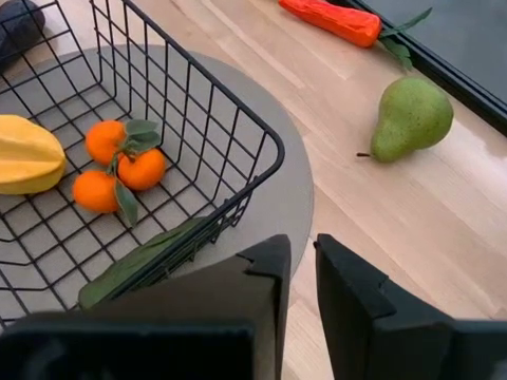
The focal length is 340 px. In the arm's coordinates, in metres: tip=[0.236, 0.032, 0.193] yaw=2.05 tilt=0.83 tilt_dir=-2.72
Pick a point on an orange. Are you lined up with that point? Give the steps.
Orange: pixel (139, 168)
Going straight down, the gripper lands at: (264, 322)
Error right in the picture ≈ -0.122 m
Error up in the picture ≈ 0.132 m
Picture right, in the arm's axes = (cos(yaw), sin(yaw)) = (cos(2.05), sin(2.05)) = (-0.461, 0.887)
Picture up, in the arm's axes = (-sin(yaw), cos(yaw)) = (-0.887, -0.461)
Move = error right × picture right + error up × picture up = -0.122 × (-0.461, 0.887) + 0.132 × (-0.887, -0.461) = (-0.061, -0.169) m
Goal = tip + move = (0.236, 0.032) + (-0.061, -0.169) = (0.175, -0.137) m
Length of the move = √((-0.061)² + (-0.169)²) = 0.180 m
Lined up (within 0.02 m)? 0.180 ≥ 0.02, so no
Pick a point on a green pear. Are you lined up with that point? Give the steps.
Green pear: pixel (414, 106)
Going straight down, the gripper lands at: (264, 322)
Error right in the picture ≈ 0.157 m
Error up in the picture ≈ 0.214 m
Picture right, in the arm's axes = (cos(yaw), sin(yaw)) = (cos(2.05), sin(2.05)) = (-0.461, 0.887)
Picture up, in the arm's axes = (-sin(yaw), cos(yaw)) = (-0.887, -0.461)
Move = error right × picture right + error up × picture up = 0.157 × (-0.461, 0.887) + 0.214 × (-0.887, -0.461) = (-0.262, 0.041) m
Goal = tip + move = (0.236, 0.032) + (-0.262, 0.041) = (-0.026, 0.073) m
Length of the move = √((-0.262)² + 0.041²) = 0.265 m
Lined up (within 0.02 m)? 0.265 ≥ 0.02, so no
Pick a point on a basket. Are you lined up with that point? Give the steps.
Basket: pixel (22, 247)
Going straight down, the gripper lands at: (264, 322)
Error right in the picture ≈ -0.222 m
Error up in the picture ≈ 0.059 m
Picture right, in the arm's axes = (cos(yaw), sin(yaw)) = (cos(2.05), sin(2.05)) = (-0.461, 0.887)
Picture up, in the arm's axes = (-sin(yaw), cos(yaw)) = (-0.887, -0.461)
Move = error right × picture right + error up × picture up = -0.222 × (-0.461, 0.887) + 0.059 × (-0.887, -0.461) = (0.050, -0.224) m
Goal = tip + move = (0.236, 0.032) + (0.050, -0.224) = (0.286, -0.192) m
Length of the move = √(0.050² + (-0.224)²) = 0.230 m
Lined up (within 0.02 m)? 0.230 ≥ 0.02, so no
